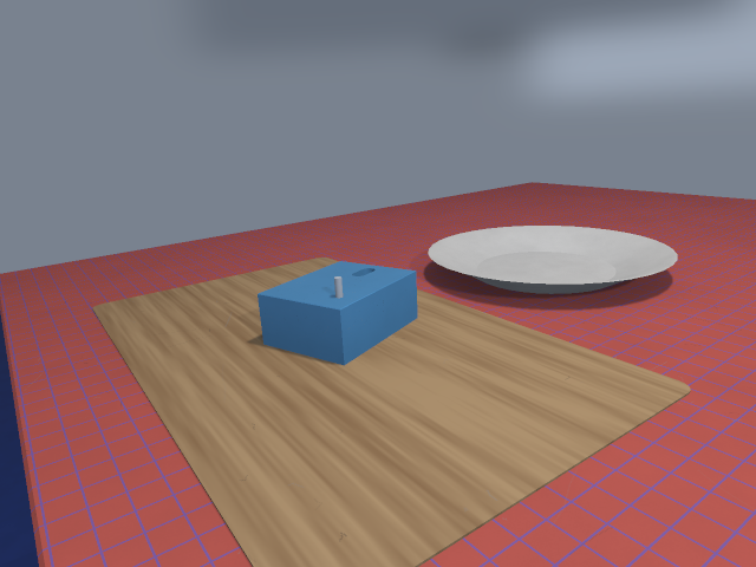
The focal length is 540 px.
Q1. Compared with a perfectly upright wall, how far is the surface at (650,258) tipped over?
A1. 65 degrees

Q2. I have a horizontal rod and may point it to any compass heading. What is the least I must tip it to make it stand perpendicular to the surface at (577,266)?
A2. 90 degrees

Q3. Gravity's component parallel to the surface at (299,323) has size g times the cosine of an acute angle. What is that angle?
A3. 0 degrees

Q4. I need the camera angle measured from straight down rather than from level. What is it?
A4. 73 degrees

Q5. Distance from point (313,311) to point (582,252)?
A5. 33 centimeters

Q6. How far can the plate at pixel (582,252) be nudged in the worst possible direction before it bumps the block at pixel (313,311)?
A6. 6 centimeters

